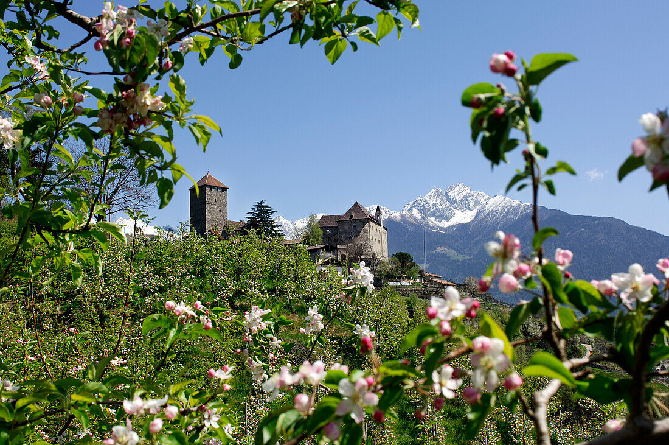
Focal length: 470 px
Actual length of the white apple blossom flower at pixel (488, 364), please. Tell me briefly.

close to 5.0 cm

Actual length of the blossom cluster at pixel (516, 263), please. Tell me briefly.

close to 9.1 cm

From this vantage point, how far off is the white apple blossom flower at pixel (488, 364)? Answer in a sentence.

It's 43.6 cm away.

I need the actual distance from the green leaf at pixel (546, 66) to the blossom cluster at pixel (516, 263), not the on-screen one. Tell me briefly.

18.5 cm

